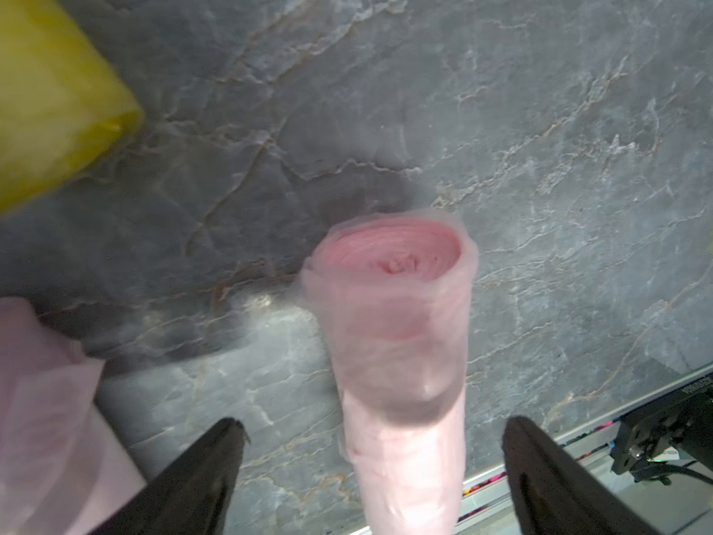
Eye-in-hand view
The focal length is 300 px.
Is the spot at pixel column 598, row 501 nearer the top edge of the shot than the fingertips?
no
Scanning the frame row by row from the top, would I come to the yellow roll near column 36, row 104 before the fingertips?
yes
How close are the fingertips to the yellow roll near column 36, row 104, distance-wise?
approx. 10.4 centimetres
